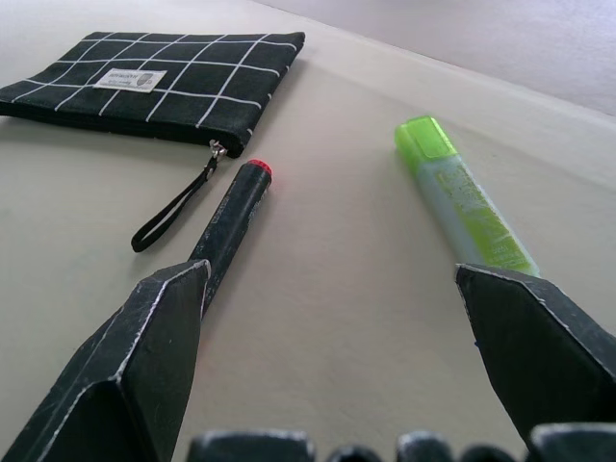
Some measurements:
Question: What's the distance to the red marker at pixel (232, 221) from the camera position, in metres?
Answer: 0.174 m

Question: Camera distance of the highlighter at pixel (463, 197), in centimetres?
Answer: 16.3 cm

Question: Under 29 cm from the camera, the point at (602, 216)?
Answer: yes

